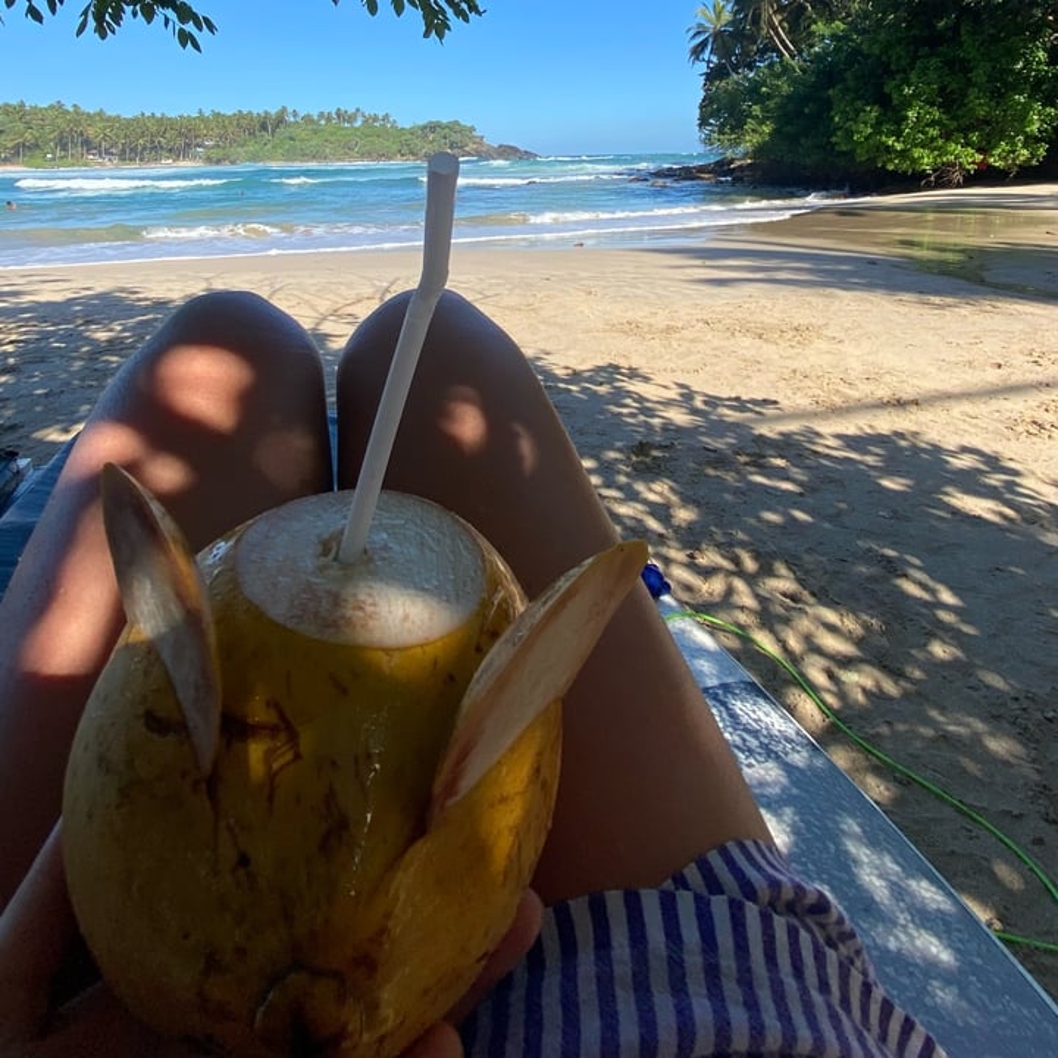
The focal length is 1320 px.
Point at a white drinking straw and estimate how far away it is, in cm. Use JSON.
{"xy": [406, 350], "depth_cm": 47.4}
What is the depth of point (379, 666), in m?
0.477
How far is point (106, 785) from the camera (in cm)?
48.2
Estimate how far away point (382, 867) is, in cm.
47.2
